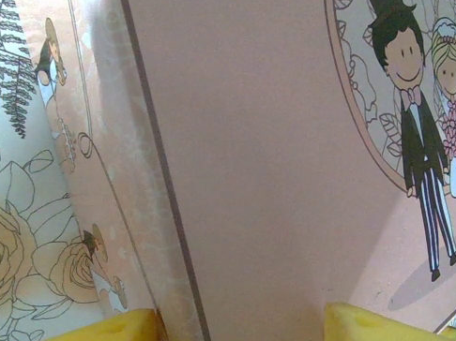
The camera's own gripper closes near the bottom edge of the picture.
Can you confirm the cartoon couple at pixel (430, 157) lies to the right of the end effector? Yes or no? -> Yes.
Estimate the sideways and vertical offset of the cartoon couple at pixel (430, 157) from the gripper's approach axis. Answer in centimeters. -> Right by 6.6 cm, then up by 2.8 cm.
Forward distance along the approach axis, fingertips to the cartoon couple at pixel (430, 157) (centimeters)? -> 4.7 cm.
